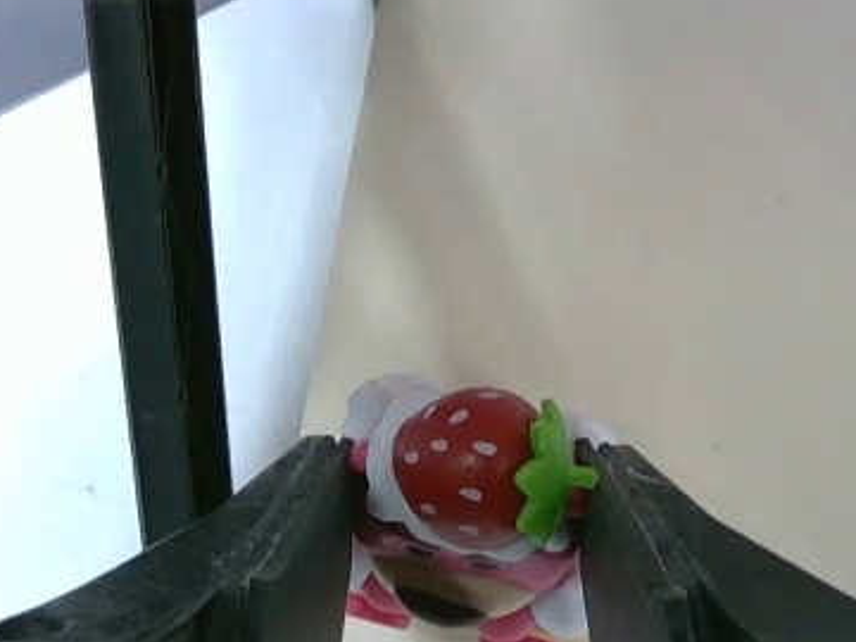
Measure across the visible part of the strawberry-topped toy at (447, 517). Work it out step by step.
Actual size ~ 3.1 cm
Edges: (361, 506), (576, 535)
Size in pixels = sqrt((576 - 361)**2 + (535 - 506)**2) = 217 px
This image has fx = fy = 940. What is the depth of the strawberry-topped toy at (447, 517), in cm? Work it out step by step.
Distance from the camera = focal length * actual size / size in pixels = 940 * 3.1 / 217 = 13.4 cm
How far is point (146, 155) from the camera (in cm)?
18.2
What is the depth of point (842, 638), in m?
0.068
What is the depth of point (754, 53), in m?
0.257
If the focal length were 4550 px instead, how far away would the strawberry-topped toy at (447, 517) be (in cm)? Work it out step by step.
Distance from the camera = focal length * actual size / size in pixels = 4550 * 3.1 / 217 = 65.0 cm
